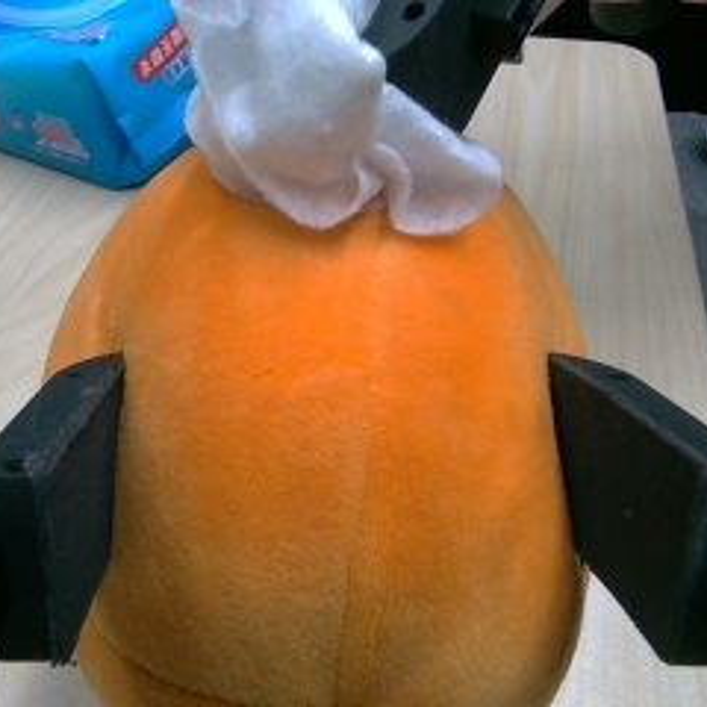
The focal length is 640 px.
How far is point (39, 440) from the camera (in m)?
0.07
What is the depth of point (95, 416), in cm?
7.6
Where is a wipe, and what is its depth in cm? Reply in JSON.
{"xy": [319, 142], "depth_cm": 8.2}
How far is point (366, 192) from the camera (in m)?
0.08
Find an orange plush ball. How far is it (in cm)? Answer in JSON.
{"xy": [343, 570], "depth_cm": 6.9}
